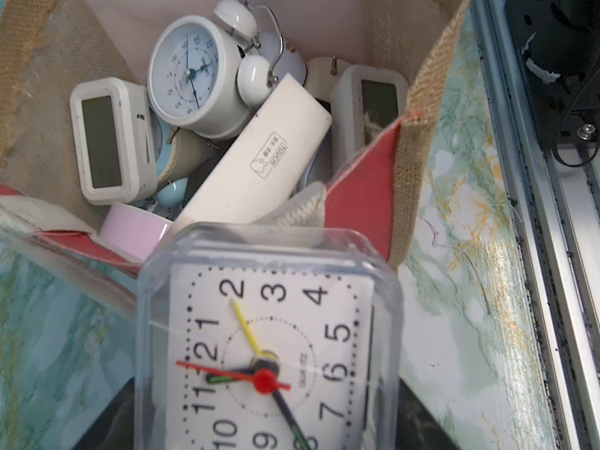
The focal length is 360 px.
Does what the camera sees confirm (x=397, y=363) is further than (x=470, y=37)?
No

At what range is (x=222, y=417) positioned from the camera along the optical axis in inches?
3.23

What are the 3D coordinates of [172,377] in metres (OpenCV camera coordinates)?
(-0.029, 0.031, 0.081)

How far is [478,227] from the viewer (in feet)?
1.17

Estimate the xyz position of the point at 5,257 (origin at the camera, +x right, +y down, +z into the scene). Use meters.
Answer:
(-0.366, 0.037, 0.410)

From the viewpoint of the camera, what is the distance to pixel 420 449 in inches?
3.08

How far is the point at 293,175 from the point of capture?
0.760 ft

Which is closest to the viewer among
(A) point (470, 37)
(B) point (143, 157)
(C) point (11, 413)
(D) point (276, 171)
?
(D) point (276, 171)

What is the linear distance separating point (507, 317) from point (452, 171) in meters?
0.13

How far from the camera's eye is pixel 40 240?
0.461 feet

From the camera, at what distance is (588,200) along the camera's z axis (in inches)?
14.00

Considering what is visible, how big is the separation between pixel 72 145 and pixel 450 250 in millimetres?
339

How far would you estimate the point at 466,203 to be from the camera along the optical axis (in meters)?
0.37

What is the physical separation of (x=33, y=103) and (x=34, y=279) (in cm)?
25.7

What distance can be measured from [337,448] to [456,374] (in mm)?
268

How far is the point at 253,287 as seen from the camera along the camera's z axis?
0.260 feet

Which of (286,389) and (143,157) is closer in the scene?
(286,389)

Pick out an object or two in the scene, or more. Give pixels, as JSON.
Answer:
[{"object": "clear-cased alarm clock", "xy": [266, 374]}]
